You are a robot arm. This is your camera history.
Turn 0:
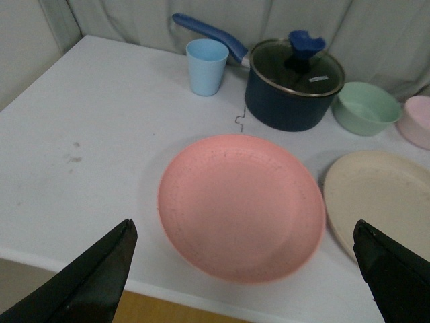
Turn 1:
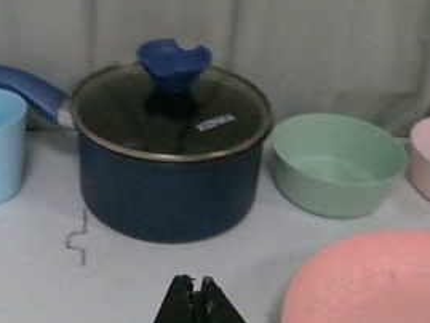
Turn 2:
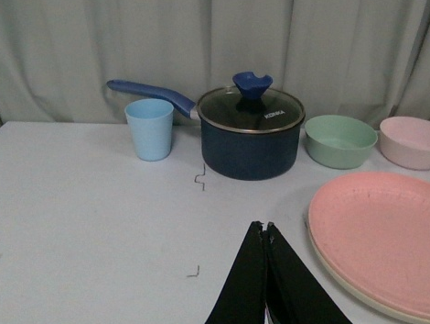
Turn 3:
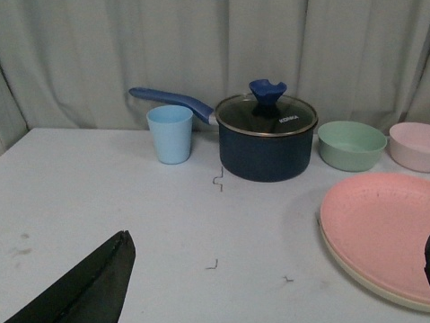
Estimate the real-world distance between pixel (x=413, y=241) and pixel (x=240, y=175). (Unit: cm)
26.7
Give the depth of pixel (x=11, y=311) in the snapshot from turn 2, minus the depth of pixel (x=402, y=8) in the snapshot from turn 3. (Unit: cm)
-17.8
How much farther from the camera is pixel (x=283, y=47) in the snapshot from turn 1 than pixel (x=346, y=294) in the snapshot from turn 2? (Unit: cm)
21.6
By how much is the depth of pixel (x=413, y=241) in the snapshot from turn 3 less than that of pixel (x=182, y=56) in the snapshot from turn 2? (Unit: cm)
17.1
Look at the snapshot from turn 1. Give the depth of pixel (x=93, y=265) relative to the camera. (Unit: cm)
49.6
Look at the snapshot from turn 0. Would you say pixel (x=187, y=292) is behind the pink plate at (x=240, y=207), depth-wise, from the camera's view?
nope
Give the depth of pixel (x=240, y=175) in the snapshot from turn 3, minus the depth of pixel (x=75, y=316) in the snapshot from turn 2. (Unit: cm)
21.3
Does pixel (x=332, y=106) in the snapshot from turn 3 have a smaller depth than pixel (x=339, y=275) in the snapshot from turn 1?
nope
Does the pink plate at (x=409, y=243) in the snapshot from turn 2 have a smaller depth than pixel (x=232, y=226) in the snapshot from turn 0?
nope
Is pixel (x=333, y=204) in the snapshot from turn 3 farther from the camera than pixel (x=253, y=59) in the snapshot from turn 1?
nope
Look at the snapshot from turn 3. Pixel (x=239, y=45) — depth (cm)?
60.1
